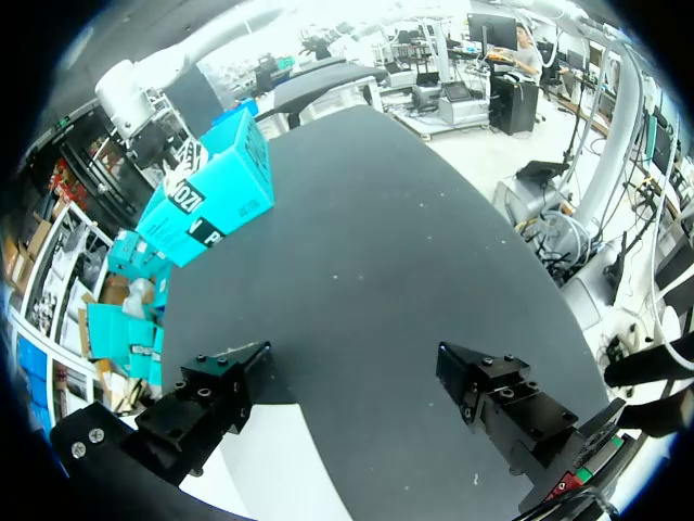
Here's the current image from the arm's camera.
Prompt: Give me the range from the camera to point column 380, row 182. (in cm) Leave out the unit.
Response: 39.0

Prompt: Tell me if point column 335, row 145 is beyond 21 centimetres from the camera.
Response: yes

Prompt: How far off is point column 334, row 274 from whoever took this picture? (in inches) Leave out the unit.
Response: 12.4

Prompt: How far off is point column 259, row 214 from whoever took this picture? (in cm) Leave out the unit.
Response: 43.2

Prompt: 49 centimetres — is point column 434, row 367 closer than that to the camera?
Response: yes

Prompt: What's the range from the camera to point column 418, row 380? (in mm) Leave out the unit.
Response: 218

